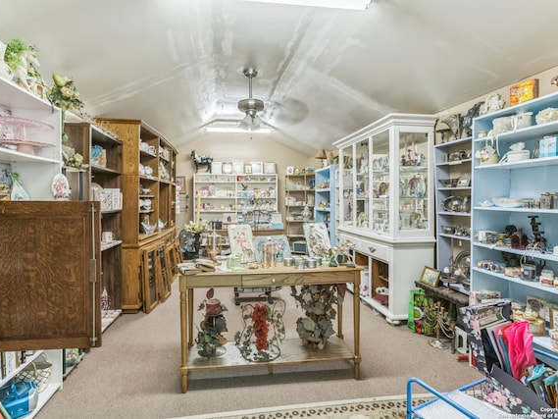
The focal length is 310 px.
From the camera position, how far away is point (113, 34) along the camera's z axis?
2359mm

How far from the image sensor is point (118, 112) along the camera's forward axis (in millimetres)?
3843

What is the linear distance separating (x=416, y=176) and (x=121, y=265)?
11.4 feet

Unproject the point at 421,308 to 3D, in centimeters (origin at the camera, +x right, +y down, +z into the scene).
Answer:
(144, 100, 322)

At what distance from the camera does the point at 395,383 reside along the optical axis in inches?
90.8

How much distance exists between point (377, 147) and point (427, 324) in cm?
198

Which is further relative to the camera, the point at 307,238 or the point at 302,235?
the point at 302,235

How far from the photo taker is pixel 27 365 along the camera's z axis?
2.00 meters

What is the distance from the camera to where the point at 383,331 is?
3.24m

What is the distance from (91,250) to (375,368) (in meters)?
2.24

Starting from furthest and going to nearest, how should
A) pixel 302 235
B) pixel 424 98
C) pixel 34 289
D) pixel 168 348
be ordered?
pixel 302 235, pixel 424 98, pixel 168 348, pixel 34 289

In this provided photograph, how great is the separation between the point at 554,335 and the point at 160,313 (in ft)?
11.9

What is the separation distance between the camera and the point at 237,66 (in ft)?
12.1

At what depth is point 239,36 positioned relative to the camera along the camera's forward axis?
301 cm

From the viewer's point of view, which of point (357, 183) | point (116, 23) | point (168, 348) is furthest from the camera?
point (357, 183)

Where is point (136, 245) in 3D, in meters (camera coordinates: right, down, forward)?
(-1.66, 0.42, 3.58)

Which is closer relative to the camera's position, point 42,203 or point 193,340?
point 42,203

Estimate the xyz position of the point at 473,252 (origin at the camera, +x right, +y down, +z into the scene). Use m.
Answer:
(1.65, 0.37, 2.73)

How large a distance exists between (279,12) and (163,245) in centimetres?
325

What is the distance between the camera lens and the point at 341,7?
7.52ft

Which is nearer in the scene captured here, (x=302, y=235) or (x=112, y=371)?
(x=112, y=371)

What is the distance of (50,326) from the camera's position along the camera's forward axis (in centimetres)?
135

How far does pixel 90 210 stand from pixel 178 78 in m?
2.78
